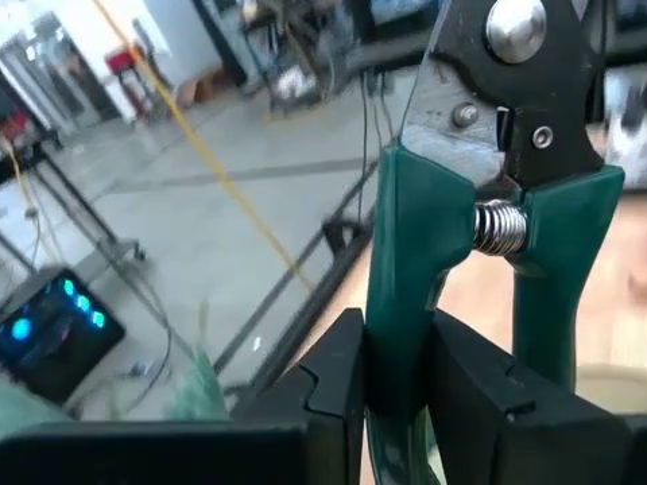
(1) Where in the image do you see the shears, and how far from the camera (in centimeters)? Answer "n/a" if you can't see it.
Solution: (399, 324), 8.9 centimetres
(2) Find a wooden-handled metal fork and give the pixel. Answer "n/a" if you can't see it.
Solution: n/a
